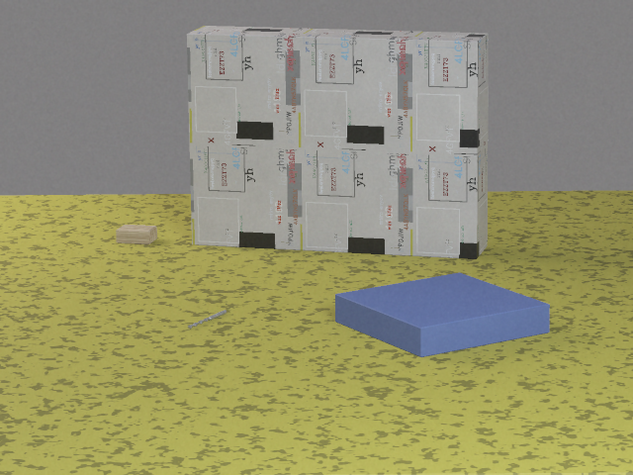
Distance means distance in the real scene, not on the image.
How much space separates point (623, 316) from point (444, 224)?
0.829 ft

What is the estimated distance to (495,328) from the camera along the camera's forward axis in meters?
1.880

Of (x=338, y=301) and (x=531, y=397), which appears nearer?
(x=531, y=397)

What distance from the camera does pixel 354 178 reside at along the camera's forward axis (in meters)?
2.168

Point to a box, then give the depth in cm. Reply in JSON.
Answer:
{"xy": [339, 140], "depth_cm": 216.3}

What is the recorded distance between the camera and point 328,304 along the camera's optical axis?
2.008m

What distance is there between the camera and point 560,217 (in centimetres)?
232.0

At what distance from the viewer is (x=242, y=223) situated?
7.237 ft

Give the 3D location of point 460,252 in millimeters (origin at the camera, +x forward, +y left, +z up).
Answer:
(2158, -133, -14)

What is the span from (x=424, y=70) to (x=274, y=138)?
159 mm

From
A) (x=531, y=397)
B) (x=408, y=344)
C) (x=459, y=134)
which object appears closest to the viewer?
(x=531, y=397)

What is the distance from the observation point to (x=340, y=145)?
216.4cm

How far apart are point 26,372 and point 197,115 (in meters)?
0.447

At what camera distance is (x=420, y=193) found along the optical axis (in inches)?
84.82

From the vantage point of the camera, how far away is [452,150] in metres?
2.137

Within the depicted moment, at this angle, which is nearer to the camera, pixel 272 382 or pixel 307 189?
pixel 272 382

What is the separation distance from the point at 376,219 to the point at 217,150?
164 millimetres

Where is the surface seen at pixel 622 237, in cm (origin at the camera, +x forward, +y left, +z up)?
(223.1, -29.2, 0.0)
